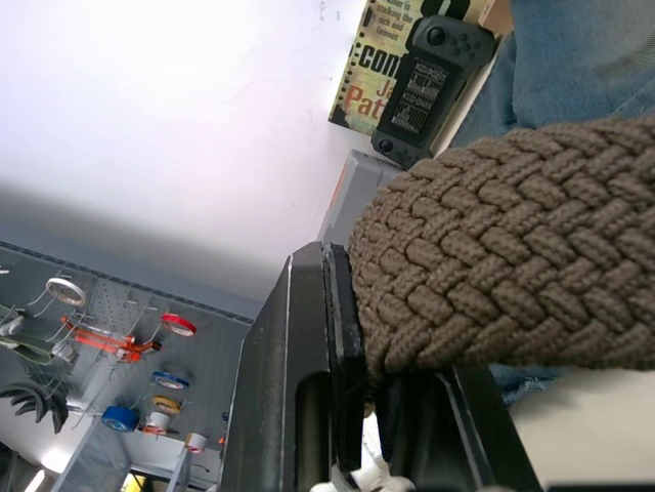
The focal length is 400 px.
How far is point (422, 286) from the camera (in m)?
0.060
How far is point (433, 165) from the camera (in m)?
0.069
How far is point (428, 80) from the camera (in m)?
0.565
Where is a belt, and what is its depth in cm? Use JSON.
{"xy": [512, 257], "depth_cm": 5.8}
